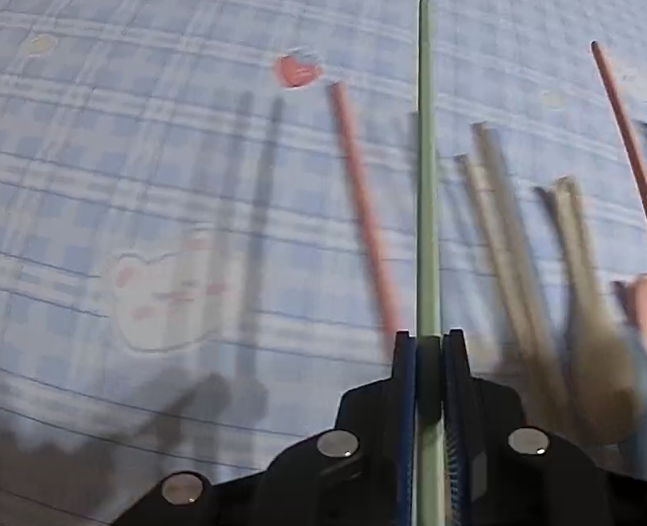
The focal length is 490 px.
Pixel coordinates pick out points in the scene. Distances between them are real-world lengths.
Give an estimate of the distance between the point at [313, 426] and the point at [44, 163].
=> 0.177 metres.
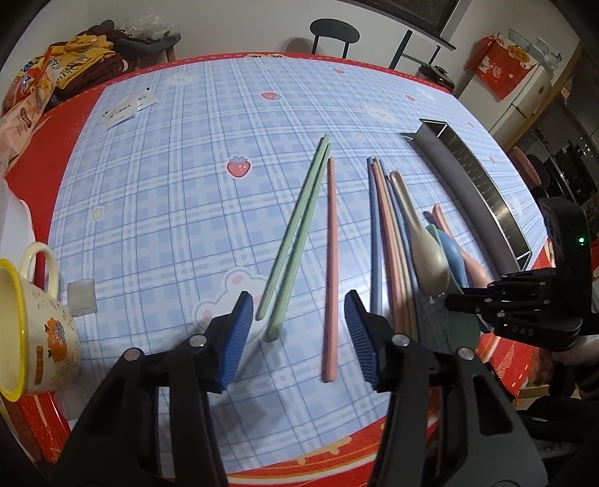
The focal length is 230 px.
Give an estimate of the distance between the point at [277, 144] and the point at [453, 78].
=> 2.217 metres.
